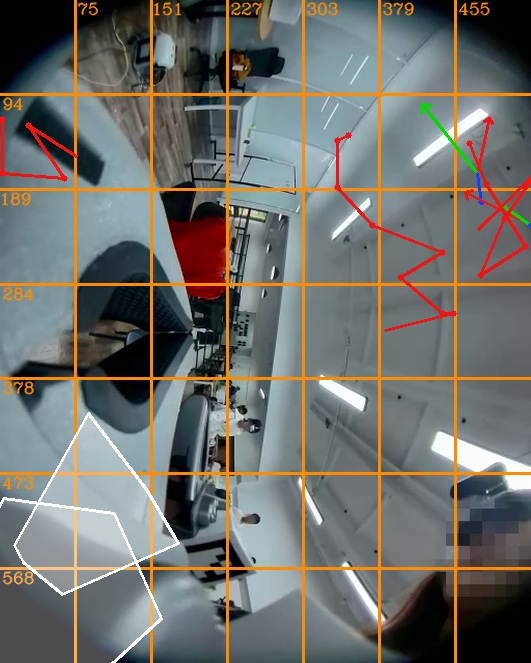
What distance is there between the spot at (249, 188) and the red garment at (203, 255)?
About 473 cm.
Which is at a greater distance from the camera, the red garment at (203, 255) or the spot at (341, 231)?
The spot at (341, 231).
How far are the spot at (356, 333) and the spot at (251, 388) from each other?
About 420 cm.
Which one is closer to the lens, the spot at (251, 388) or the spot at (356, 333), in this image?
The spot at (356, 333).
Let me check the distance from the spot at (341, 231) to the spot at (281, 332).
About 281 cm.
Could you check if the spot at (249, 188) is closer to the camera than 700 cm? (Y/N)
Y.
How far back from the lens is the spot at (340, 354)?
About 394 cm.
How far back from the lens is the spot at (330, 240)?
About 448 cm.
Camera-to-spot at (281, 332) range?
About 425 cm.
